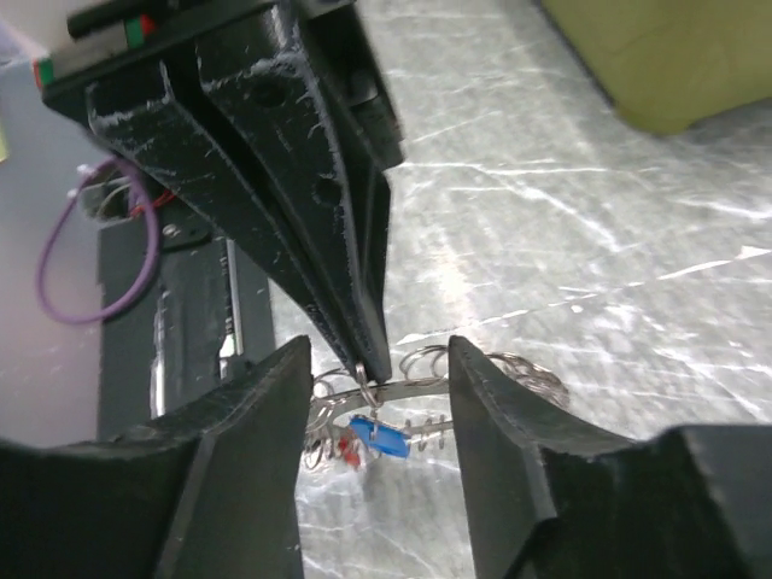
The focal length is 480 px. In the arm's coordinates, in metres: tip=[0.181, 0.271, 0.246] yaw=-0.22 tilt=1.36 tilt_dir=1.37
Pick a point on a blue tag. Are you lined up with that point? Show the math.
Blue tag: at (387, 439)
Where the gripper would land if lowered straight down: (388, 371)
Error right in the picture ≈ -0.004 m
Error up in the picture ≈ -0.017 m
Picture right, in the arm's axes = (cos(yaw), sin(yaw)) = (cos(-0.22), sin(-0.22)) = (0.976, -0.218)
Picture up, in the arm's axes = (-sin(yaw), cos(yaw)) = (0.218, 0.976)
Move = error right · picture right + error up · picture up = -0.004 · (0.976, -0.218) + (-0.017) · (0.218, 0.976) = (-0.008, -0.016) m
Goal = tip + move = (0.181, 0.271) + (-0.008, -0.016) = (0.173, 0.255) m
Distance to move = √((-0.008)² + (-0.016)²) = 0.018 m
Lined up (within 0.02 m)? 0.018 < 0.02, so yes
